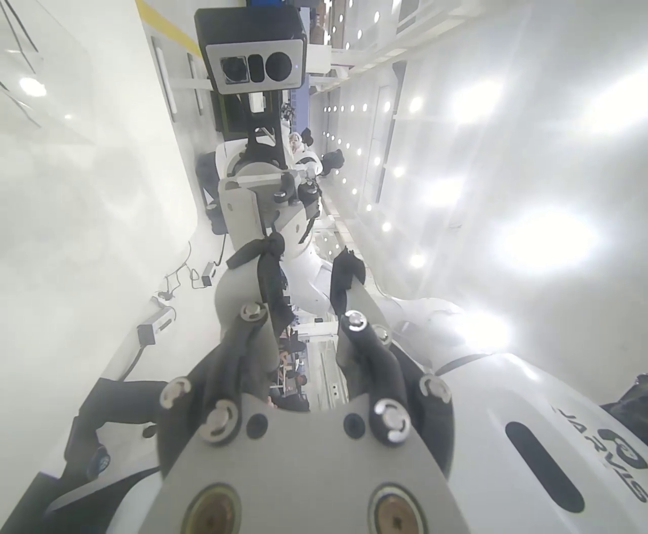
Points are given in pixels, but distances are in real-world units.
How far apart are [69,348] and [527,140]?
4.816 meters

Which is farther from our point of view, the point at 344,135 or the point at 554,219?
the point at 344,135

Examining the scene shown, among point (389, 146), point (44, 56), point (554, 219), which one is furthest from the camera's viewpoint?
point (389, 146)

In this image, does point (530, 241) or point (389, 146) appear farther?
point (389, 146)

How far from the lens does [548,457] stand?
0.229 metres

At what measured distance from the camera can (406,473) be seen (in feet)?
0.169

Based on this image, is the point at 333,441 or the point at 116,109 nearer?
the point at 333,441

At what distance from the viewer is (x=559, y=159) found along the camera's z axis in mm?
2902

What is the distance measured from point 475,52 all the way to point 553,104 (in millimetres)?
1767

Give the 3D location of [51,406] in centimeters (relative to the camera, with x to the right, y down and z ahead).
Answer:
(-25.4, 13.8, 22.0)

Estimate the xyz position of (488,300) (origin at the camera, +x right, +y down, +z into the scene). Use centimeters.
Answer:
(295.4, 58.5, 378.0)

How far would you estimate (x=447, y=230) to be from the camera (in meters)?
4.377

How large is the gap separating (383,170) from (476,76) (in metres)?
2.492

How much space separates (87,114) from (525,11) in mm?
5511

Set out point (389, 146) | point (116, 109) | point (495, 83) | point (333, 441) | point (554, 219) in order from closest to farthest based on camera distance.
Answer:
point (333, 441) < point (116, 109) < point (554, 219) < point (495, 83) < point (389, 146)

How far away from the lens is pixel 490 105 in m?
3.640

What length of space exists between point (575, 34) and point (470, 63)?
1.415 m

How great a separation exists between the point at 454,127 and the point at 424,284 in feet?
10.182

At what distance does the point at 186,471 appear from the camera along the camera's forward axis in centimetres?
5.1

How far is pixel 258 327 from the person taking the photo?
88 mm

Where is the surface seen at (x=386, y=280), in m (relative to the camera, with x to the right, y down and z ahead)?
(1.955, 0.398, 5.888)

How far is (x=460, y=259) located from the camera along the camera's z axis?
4.163 metres

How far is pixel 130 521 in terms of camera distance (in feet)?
0.782
